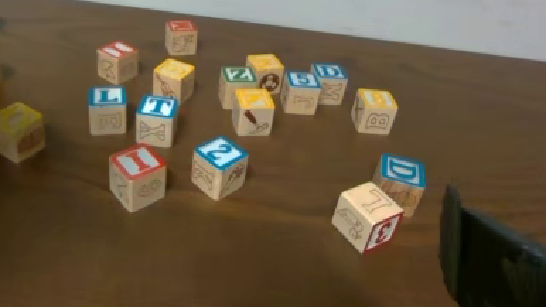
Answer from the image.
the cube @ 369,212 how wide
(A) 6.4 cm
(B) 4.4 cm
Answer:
(B)
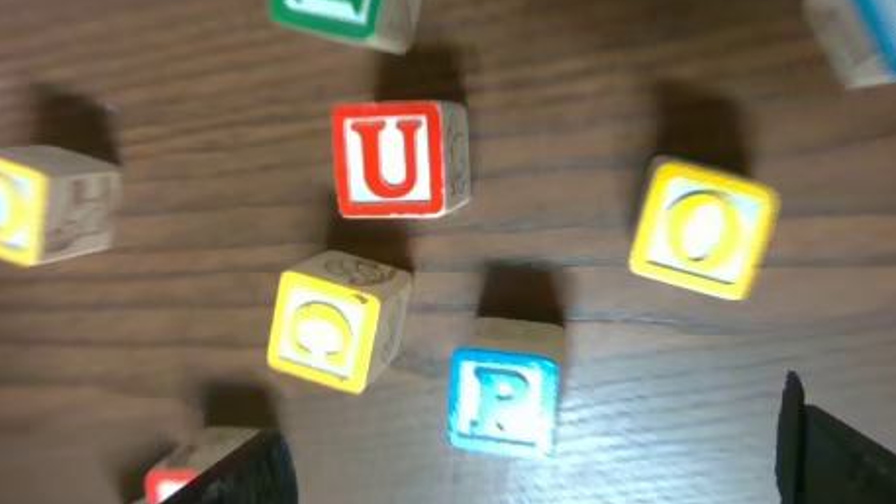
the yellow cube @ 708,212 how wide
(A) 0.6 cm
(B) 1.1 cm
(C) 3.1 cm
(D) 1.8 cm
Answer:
(C)
